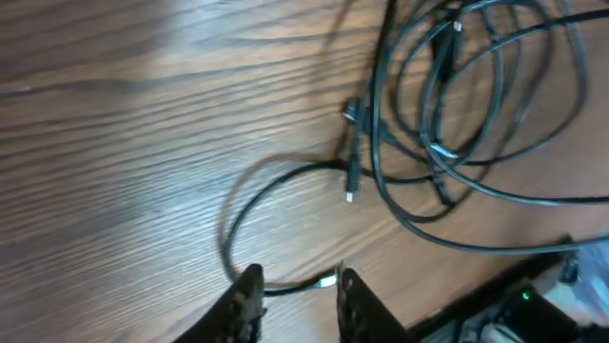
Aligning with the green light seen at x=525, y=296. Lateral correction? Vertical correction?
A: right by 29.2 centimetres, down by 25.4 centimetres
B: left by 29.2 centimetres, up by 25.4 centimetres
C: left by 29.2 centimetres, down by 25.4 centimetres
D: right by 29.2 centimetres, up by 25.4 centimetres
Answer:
A
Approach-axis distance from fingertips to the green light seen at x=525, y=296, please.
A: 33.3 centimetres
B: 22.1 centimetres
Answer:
B
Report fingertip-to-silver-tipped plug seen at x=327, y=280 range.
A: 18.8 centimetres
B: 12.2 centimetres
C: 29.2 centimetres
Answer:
A
